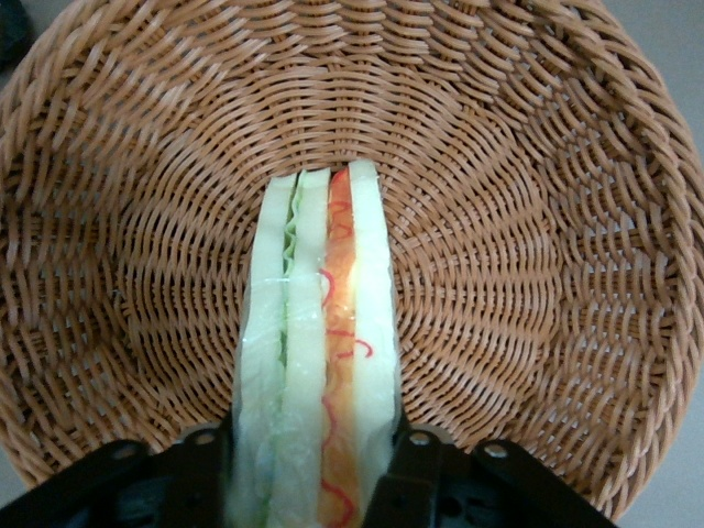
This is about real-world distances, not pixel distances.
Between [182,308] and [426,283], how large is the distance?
117 millimetres

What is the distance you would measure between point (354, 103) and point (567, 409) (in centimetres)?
17.4

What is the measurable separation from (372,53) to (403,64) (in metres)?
0.015

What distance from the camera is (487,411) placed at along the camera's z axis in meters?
0.215

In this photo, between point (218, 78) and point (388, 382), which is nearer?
point (388, 382)

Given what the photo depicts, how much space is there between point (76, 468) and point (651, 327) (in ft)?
0.671

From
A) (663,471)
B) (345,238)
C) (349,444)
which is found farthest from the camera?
(663,471)

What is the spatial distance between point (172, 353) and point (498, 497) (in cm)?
16.3

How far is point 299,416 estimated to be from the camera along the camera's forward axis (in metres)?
0.124

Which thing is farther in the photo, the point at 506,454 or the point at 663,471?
the point at 663,471

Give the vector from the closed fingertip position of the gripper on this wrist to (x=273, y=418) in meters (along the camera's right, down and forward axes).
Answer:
(-0.012, -0.009, -0.039)

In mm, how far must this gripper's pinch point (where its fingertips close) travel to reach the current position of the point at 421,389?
67

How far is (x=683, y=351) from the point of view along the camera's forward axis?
0.540 feet

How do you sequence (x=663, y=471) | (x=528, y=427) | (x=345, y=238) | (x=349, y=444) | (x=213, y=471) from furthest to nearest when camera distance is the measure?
(x=663, y=471) → (x=528, y=427) → (x=345, y=238) → (x=349, y=444) → (x=213, y=471)

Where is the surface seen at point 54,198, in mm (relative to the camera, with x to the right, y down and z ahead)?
(-125, -30, 176)

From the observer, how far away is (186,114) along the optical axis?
0.196 metres

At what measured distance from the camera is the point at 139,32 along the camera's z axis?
6.33 inches

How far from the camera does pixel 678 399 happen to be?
0.170 m

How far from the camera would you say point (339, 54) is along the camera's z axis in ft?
0.638

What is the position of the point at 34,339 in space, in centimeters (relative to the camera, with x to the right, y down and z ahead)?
(-13.4, 2.9, 17.7)

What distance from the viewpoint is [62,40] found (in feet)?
0.501

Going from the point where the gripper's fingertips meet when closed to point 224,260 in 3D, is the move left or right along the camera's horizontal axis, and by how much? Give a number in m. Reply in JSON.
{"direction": "left", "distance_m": 0.049}

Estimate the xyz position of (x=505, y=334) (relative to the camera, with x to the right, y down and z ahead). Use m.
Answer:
(0.073, 0.032, 0.206)

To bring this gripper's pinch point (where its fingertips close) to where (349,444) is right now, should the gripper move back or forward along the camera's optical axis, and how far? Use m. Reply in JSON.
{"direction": "back", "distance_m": 0.040}

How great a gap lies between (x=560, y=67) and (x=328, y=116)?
0.098 metres

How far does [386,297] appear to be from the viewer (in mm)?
145

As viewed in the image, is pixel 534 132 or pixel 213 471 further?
pixel 534 132
